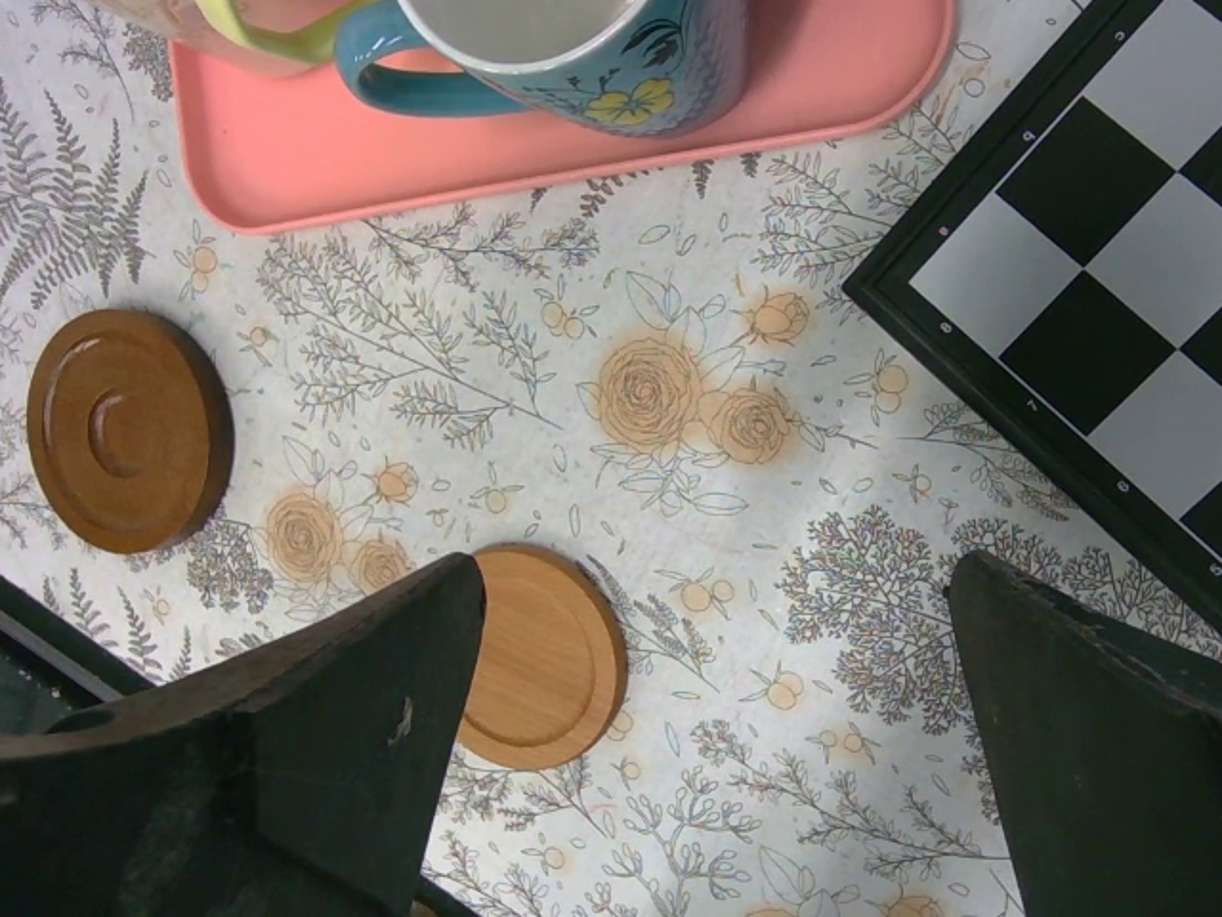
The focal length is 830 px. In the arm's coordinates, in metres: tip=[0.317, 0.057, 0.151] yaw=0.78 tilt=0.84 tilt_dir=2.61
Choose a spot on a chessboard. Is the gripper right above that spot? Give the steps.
Chessboard: pixel (1198, 268)
Going straight down, the gripper lands at: (837, 488)
Error right in the picture ≈ 0.107 m
Error up in the picture ≈ 0.067 m
Picture right, in the arm's axes = (cos(yaw), sin(yaw)) = (cos(0.78), sin(0.78)) = (0.711, 0.703)
Picture up, in the arm's axes = (-sin(yaw), cos(yaw)) = (-0.703, 0.711)
Move = error right × picture right + error up × picture up = 0.107 × (0.711, 0.703) + 0.067 × (-0.703, 0.711) = (0.029, 0.123) m
Goal = tip + move = (0.317, 0.057) + (0.029, 0.123) = (0.346, 0.180) m
Length of the move = √(0.029² + 0.123²) = 0.126 m
Lined up (within 0.02 m)? 0.126 ≥ 0.02, so no
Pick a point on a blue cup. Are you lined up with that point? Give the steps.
Blue cup: pixel (625, 65)
Going straight down, the gripper lands at: (837, 488)
Error right in the picture ≈ -0.037 m
Error up in the picture ≈ 0.111 m
Picture right, in the arm's axes = (cos(yaw), sin(yaw)) = (cos(0.78), sin(0.78)) = (0.711, 0.703)
Picture up, in the arm's axes = (-sin(yaw), cos(yaw)) = (-0.703, 0.711)
Move = error right × picture right + error up × picture up = -0.037 × (0.711, 0.703) + 0.111 × (-0.703, 0.711) = (-0.104, 0.053) m
Goal = tip + move = (0.317, 0.057) + (-0.104, 0.053) = (0.213, 0.110) m
Length of the move = √((-0.104)² + 0.053²) = 0.117 m
Lined up (within 0.02 m)? 0.117 ≥ 0.02, so no
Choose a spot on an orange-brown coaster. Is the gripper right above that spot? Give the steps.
Orange-brown coaster: pixel (130, 430)
Going straight down, the gripper lands at: (837, 488)
Error right in the picture ≈ -0.318 m
Error up in the picture ≈ 0.020 m
Picture right, in the arm's axes = (cos(yaw), sin(yaw)) = (cos(0.78), sin(0.78)) = (0.711, 0.703)
Picture up, in the arm's axes = (-sin(yaw), cos(yaw)) = (-0.703, 0.711)
Move = error right × picture right + error up × picture up = -0.318 × (0.711, 0.703) + 0.020 × (-0.703, 0.711) = (-0.240, -0.209) m
Goal = tip + move = (0.317, 0.057) + (-0.240, -0.209) = (0.077, -0.152) m
Length of the move = √((-0.240)² + (-0.209)²) = 0.318 m
Lined up (within 0.02 m)? 0.318 ≥ 0.02, so no
